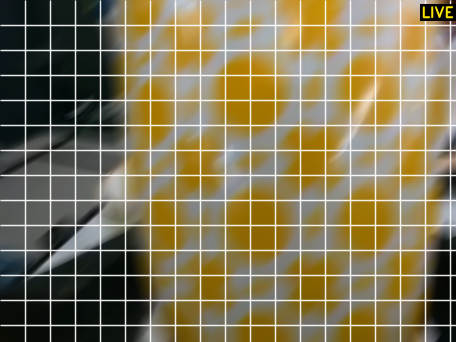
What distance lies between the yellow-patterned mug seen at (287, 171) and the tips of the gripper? approximately 6 cm
